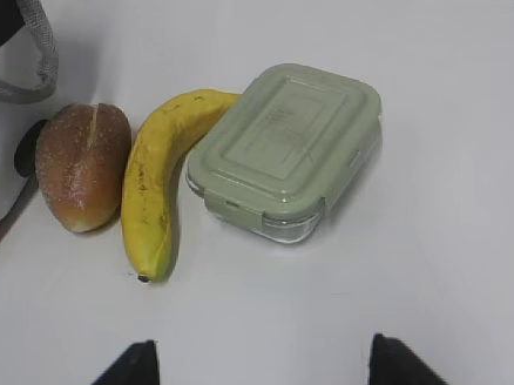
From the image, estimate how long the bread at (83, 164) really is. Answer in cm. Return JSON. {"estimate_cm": 9.7}
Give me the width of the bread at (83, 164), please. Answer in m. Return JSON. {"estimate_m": 0.062}
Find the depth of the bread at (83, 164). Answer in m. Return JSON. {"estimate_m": 0.410}
